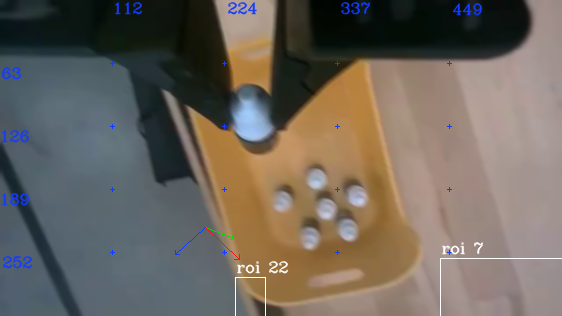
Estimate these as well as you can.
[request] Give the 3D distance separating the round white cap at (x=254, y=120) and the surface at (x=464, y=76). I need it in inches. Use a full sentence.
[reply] The estimated distance from the surface at (x=464, y=76) to the round white cap at (x=254, y=120) is 10.1 in.
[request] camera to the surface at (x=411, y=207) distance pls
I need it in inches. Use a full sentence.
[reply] Looking through the camera, the surface at (x=411, y=207) is about 11.3 in away.
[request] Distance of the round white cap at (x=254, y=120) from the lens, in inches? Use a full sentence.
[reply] The z-distance from the camera to the round white cap at (x=254, y=120) is 3.8 in.
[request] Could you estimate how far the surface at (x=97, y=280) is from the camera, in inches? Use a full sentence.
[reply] The z-distance from the camera to the surface at (x=97, y=280) is 51.2 in.
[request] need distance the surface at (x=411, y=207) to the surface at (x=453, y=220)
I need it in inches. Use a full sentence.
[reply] Measured in 3D, the distance from the surface at (x=411, y=207) to the surface at (x=453, y=220) is 1.7 in.
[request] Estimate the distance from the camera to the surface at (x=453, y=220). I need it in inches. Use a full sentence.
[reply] Seen from the camera, the surface at (x=453, y=220) lies at a depth of 11.2 in.
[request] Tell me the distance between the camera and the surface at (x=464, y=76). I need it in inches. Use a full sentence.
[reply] The distance between the lens and the surface at (x=464, y=76) is 10.5 in.
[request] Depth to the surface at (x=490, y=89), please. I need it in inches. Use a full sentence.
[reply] From the viewpoint of this photo, the surface at (x=490, y=89) is 10.4 in away.
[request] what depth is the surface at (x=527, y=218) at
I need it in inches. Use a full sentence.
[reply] From the lens, the surface at (x=527, y=218) is about 10.8 in away.
